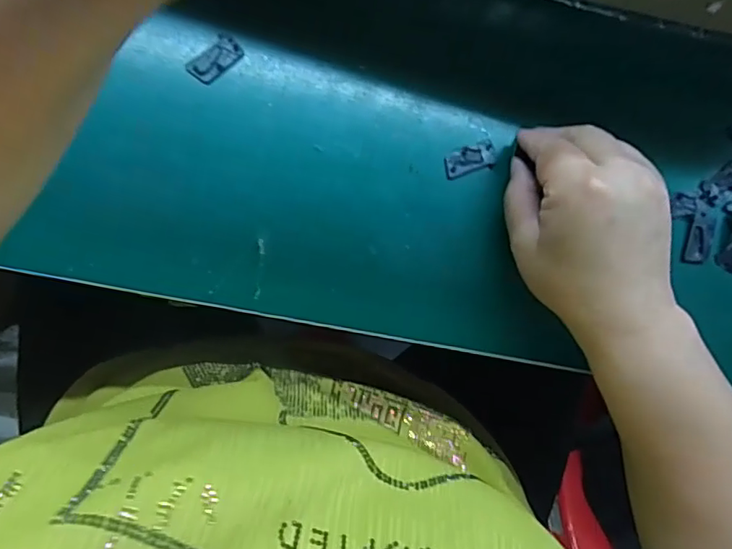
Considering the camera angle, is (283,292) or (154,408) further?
(283,292)

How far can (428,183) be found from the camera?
1.138ft

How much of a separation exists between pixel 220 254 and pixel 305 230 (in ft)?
0.178

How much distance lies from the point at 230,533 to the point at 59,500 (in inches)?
2.20

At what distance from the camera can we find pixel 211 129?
0.334 m

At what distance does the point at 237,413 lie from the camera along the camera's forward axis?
0.266 m

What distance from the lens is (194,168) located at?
0.331 metres

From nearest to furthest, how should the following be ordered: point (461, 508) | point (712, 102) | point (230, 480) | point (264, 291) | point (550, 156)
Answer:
1. point (230, 480)
2. point (461, 508)
3. point (550, 156)
4. point (264, 291)
5. point (712, 102)

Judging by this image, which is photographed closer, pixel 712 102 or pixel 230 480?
pixel 230 480

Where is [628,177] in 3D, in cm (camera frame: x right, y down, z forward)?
(13.2, -4.9, 26.9)

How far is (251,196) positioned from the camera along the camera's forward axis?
1.097 feet

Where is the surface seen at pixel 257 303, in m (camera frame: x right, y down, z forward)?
(-0.067, 0.017, 0.329)

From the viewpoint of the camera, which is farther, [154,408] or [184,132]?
[184,132]

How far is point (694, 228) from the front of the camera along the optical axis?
36.1 cm

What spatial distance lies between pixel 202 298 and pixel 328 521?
0.547 ft

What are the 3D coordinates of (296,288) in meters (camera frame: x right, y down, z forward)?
(-0.043, 0.009, 0.334)

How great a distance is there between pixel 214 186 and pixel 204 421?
5.95 inches

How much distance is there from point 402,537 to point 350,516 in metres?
0.022

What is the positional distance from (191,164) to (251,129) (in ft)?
0.140

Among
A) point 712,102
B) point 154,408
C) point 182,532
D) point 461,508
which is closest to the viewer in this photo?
point 182,532

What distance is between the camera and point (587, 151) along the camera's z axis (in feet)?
0.945

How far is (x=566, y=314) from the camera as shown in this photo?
296mm
